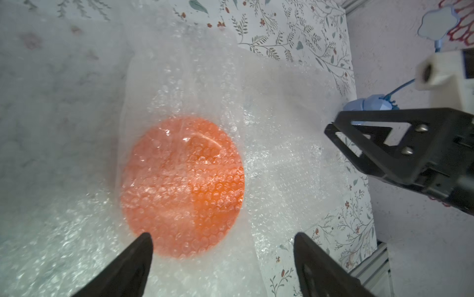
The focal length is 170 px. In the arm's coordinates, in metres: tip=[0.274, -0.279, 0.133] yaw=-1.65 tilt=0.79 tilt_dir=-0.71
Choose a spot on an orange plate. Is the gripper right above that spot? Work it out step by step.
Orange plate: at (182, 187)
Going straight down, the gripper lands at: (177, 207)
Offset right in the image ≈ 0.004 m
Offset up in the image ≈ 0.020 m
Image right, in the arm's axes = (cos(yaw), sin(yaw)) = (cos(-1.65), sin(-1.65)) = (-0.079, -0.997)
Image up, in the arm's axes = (-sin(yaw), cos(yaw)) = (0.997, -0.079)
Move = offset right * image right + offset up * image up = 0.004 * (-0.079, -0.997) + 0.020 * (0.997, -0.079) = (0.020, -0.006) m
Goal = tip + move = (0.274, -0.279) + (0.020, -0.006) = (0.294, -0.285) m
Length of the move = sqrt(0.020^2 + (-0.006)^2) = 0.021 m
Lined up (within 0.02 m)? 0.021 >= 0.02, so no
